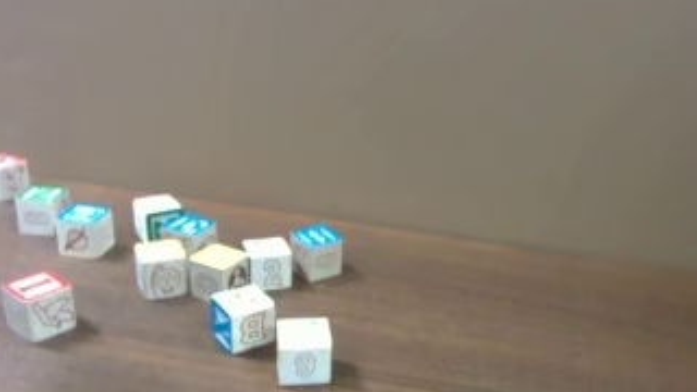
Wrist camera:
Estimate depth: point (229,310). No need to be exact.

about 0.44 meters

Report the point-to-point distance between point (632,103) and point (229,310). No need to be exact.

about 0.36 meters

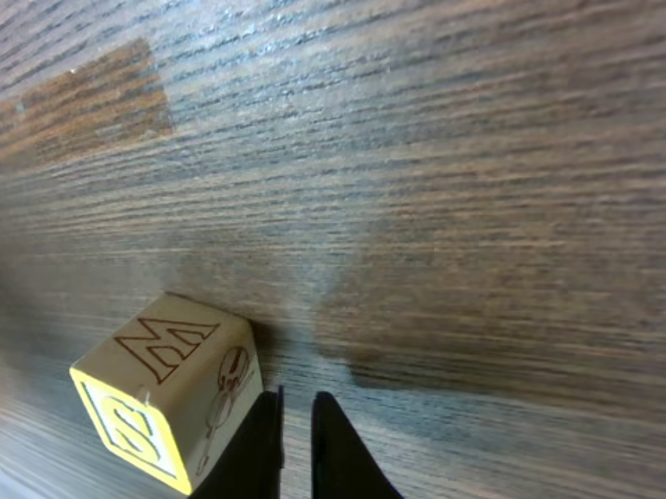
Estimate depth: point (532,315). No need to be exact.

about 0.07 meters

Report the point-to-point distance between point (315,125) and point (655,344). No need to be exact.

about 0.06 meters

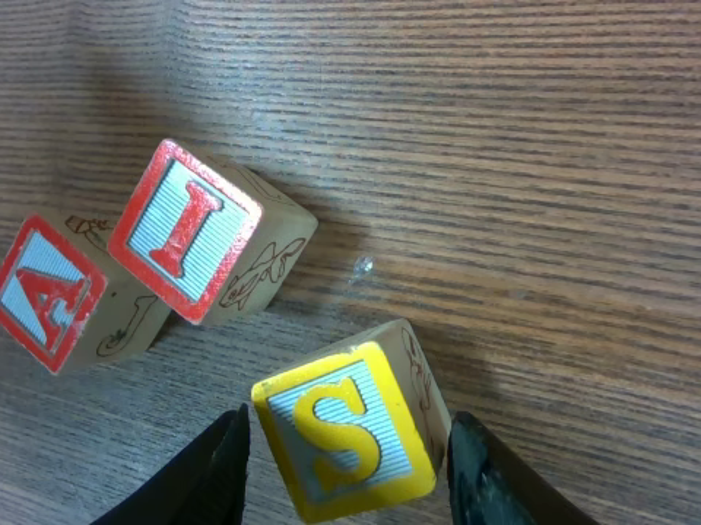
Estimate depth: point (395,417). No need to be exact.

about 0.09 meters

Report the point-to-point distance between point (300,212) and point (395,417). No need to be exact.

about 0.05 meters

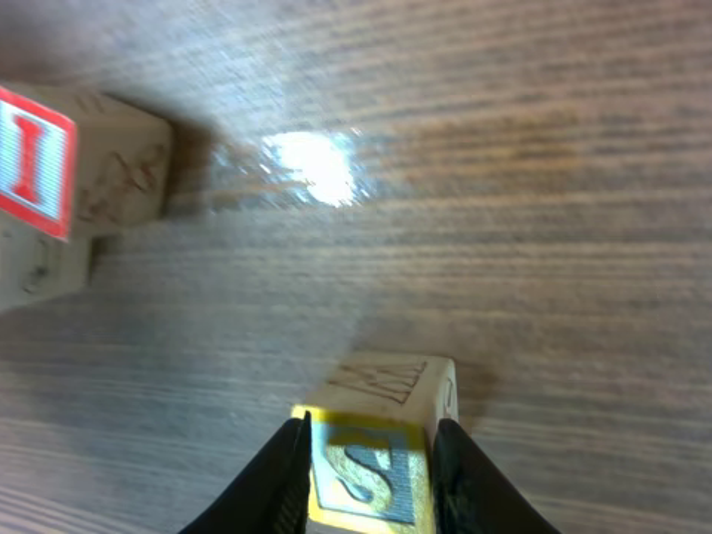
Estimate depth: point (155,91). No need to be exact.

about 0.13 meters

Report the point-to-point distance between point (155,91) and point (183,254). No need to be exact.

about 0.05 meters

